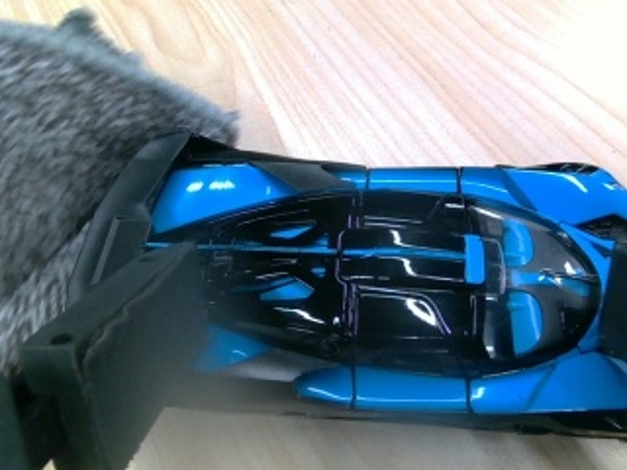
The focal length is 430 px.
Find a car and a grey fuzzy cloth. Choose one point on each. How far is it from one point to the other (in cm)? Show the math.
Car: at (402, 281), depth ≈ 9.1 cm
Grey fuzzy cloth: at (59, 104), depth ≈ 11.2 cm
Offset in the image plane ≈ 10.0 cm
Depth offset = 11.2 − 9.1 = 2.1 cm
Distance = √(offset in the image plane² + depth offset²) = √(10.0² + 2.1²) = 10.2 cm
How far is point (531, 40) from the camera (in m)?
0.173
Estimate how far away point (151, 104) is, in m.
0.121
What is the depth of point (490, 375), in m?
0.091
